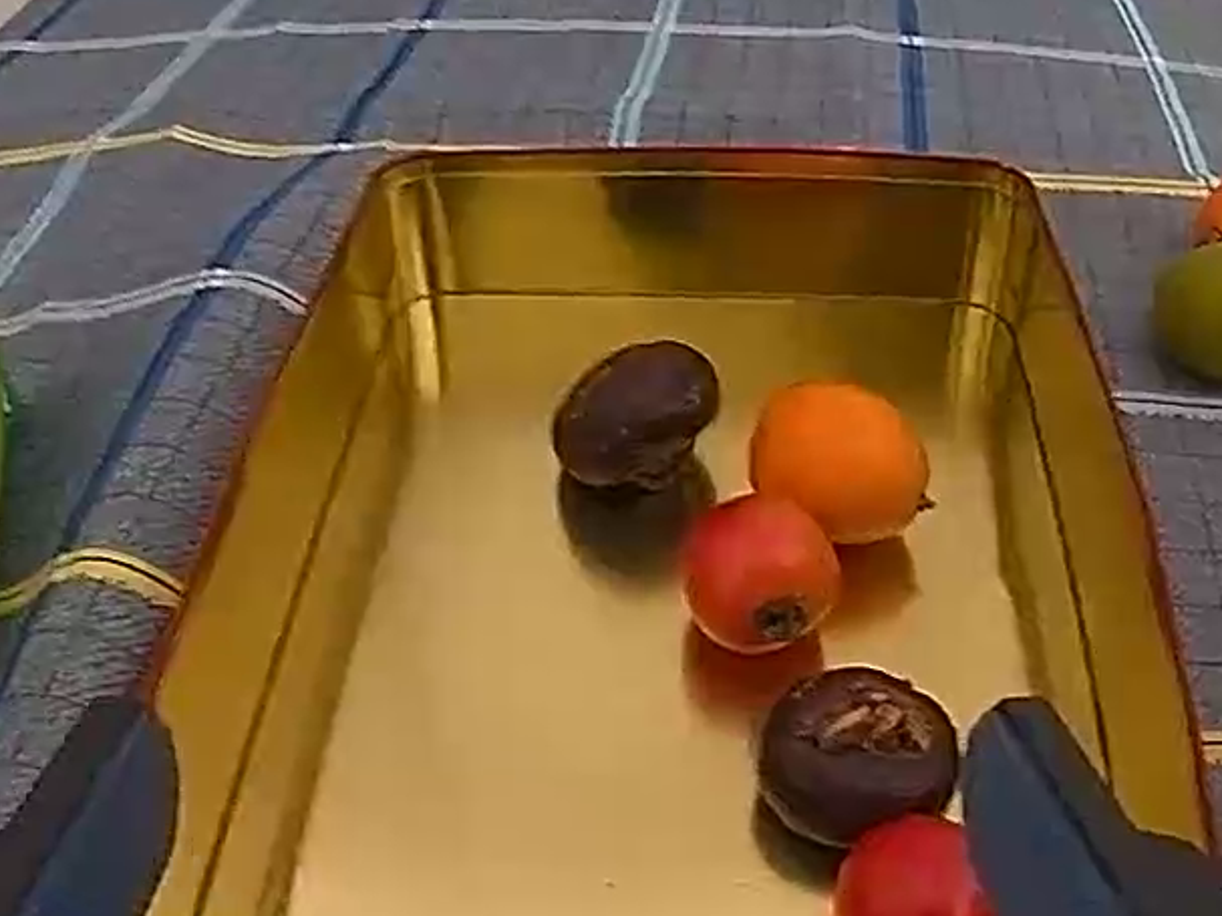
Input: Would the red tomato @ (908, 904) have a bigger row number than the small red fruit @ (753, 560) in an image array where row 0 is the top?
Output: yes
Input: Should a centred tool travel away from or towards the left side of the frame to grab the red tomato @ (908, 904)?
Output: away from
